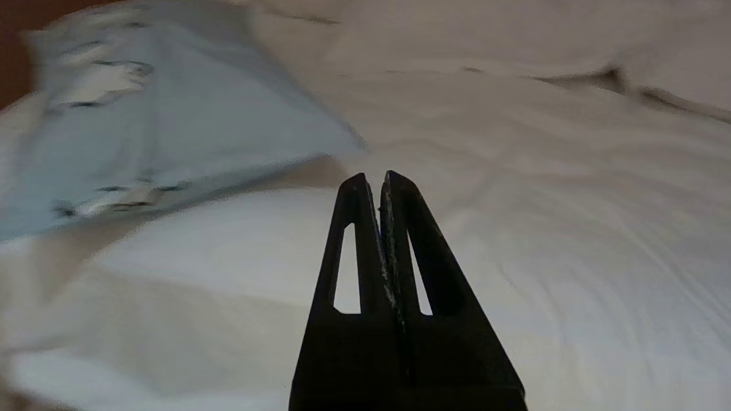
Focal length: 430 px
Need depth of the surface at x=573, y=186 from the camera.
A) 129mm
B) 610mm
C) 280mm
B
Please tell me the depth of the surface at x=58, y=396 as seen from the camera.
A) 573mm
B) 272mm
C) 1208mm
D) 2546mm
A
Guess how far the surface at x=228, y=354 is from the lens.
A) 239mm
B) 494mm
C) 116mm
B
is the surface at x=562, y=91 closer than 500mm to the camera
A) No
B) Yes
A
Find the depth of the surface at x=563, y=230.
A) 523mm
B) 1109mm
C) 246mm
A
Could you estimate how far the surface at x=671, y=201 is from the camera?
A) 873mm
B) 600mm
B
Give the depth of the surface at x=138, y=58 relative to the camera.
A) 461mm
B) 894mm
A
